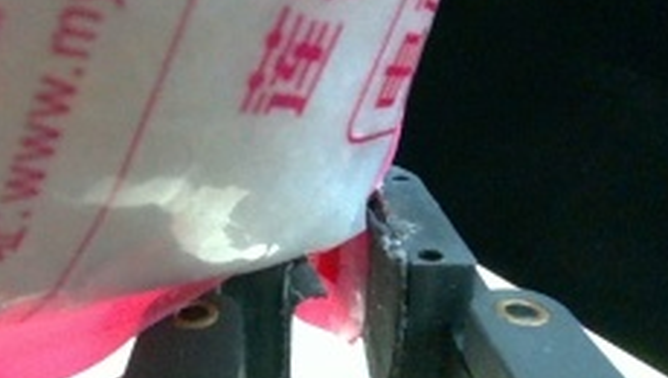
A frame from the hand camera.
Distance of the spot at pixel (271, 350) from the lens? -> 8.2 centimeters
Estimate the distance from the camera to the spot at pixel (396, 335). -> 8.2 centimeters
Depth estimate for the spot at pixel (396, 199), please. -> 9.8 centimeters
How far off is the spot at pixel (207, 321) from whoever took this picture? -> 7.2 centimeters
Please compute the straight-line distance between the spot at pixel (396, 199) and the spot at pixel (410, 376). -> 2.7 centimeters
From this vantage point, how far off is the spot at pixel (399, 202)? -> 9.7 centimeters
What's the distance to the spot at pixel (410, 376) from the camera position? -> 8.4 centimeters
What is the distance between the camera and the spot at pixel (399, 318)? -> 8.1 centimeters
